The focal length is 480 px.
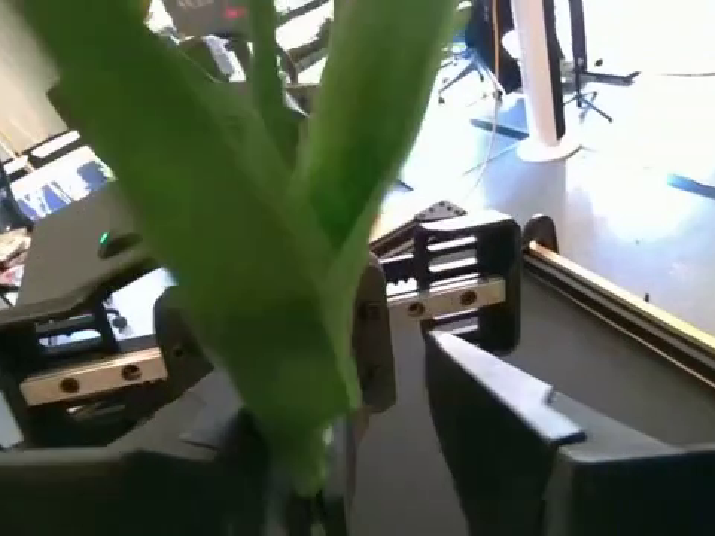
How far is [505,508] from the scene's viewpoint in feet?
0.243

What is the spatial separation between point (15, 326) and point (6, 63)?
319.4 cm

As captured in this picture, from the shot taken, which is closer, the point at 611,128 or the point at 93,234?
the point at 93,234

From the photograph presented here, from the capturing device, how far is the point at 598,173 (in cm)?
228.7

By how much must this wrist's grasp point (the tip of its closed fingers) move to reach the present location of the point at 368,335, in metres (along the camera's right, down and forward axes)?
(0.001, 0.004, 0.051)

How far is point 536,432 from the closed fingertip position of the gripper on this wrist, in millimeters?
49

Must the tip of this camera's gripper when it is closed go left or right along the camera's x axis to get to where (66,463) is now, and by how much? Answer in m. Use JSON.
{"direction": "left", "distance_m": 0.023}

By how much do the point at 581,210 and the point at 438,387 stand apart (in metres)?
2.235

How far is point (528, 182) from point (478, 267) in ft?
7.864

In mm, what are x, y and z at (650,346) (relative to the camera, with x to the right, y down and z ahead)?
(290, 78, 502)

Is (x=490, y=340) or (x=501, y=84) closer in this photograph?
(x=490, y=340)

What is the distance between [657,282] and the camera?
168.8 centimetres

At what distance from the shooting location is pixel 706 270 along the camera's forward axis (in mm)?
1662

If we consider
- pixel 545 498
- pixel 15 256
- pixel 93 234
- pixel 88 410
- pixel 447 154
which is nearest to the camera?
pixel 545 498

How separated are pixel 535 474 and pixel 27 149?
3.344 m

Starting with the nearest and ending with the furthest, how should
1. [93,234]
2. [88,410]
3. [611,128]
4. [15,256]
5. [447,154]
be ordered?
1. [88,410]
2. [93,234]
3. [15,256]
4. [611,128]
5. [447,154]

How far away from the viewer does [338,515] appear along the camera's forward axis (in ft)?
0.338

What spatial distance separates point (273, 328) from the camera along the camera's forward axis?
0.067 m

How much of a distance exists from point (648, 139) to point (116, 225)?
236.0 centimetres

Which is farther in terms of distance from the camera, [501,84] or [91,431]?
[501,84]

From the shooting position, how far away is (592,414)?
0.072 m

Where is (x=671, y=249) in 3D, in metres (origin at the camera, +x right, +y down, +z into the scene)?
(1.099, -0.066, 1.780)

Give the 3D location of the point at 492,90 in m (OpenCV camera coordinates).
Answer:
(0.904, -1.204, 3.337)

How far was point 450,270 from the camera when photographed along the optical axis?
18.5 cm

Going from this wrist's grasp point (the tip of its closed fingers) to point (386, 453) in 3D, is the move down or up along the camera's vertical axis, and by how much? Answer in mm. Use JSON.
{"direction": "down", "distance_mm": 170}

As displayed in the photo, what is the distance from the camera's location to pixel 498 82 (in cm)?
316.7

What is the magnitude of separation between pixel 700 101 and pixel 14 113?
142.19 inches
